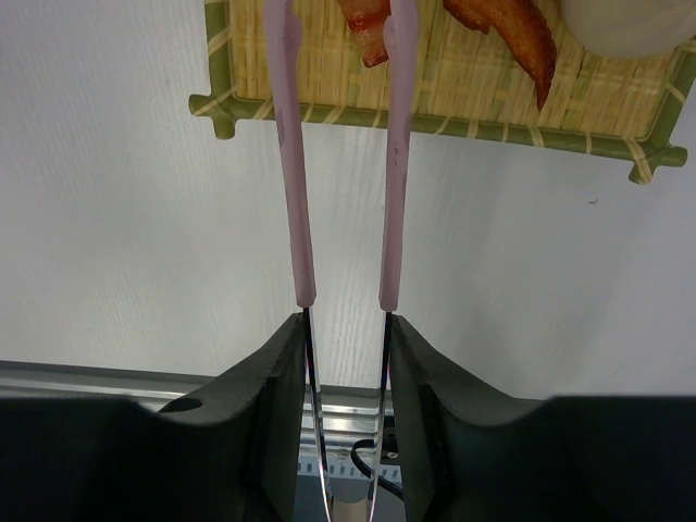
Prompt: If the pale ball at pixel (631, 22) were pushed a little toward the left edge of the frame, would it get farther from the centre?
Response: no

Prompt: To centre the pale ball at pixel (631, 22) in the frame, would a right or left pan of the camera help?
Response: right

